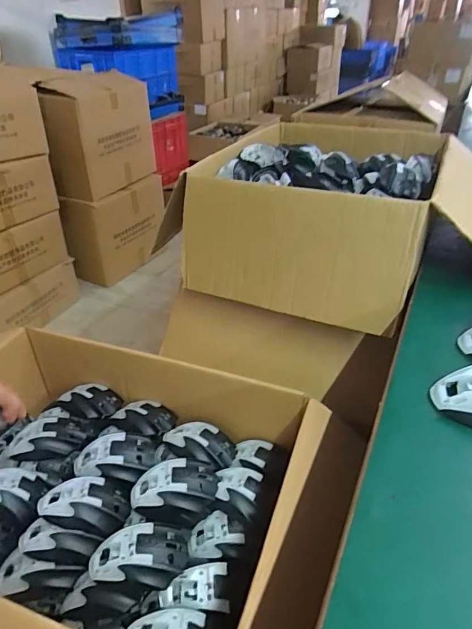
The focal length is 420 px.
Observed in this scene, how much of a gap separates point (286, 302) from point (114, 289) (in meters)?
1.53

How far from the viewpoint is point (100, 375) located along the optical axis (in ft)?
2.42

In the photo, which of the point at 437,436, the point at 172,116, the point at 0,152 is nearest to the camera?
the point at 437,436

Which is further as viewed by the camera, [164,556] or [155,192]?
[155,192]

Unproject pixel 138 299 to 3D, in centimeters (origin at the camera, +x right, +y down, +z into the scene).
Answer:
(-43.3, -6.6, 188.5)

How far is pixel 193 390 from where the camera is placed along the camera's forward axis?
2.286 ft

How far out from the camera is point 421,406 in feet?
1.38

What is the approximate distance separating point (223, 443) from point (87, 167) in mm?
1467

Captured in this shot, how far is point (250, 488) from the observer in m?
0.58

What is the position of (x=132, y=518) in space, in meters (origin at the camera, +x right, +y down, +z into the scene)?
(-0.141, 0.277, 0.576)

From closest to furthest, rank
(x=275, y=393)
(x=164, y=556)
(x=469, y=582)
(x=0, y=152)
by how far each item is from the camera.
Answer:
1. (x=469, y=582)
2. (x=164, y=556)
3. (x=275, y=393)
4. (x=0, y=152)

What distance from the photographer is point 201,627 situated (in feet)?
1.49

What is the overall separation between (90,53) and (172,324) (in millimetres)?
1783

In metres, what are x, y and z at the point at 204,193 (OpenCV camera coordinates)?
(-0.050, -0.192, 0.673)

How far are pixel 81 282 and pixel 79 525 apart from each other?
5.300 feet

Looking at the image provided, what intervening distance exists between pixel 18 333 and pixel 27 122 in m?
1.03

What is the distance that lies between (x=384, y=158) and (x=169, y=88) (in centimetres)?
197.1

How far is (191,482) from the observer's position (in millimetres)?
576

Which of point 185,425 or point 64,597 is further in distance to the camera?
point 185,425

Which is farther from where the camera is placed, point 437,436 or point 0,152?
point 0,152

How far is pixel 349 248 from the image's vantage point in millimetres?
610

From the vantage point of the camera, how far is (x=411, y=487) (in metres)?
0.35

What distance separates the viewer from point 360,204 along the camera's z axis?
58.3 cm
